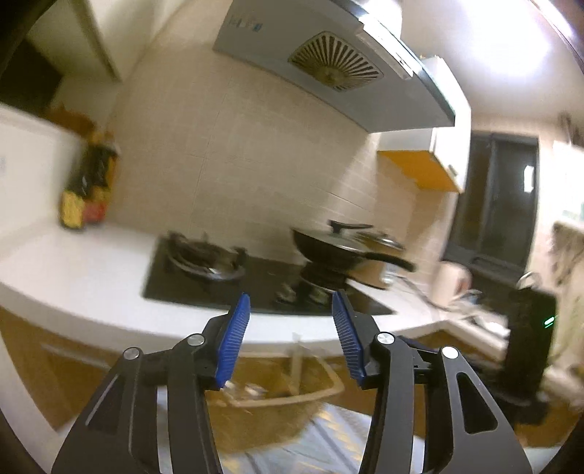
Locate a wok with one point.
x=339, y=248
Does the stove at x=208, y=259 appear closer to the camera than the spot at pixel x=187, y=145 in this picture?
Yes.
